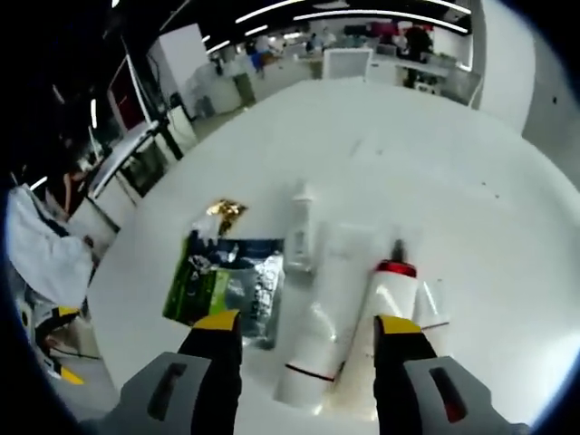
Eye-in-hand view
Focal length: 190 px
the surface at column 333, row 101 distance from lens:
47cm
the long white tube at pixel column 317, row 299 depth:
17cm
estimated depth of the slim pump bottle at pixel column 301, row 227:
19cm
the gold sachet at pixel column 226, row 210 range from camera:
26cm
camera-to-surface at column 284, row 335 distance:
16cm
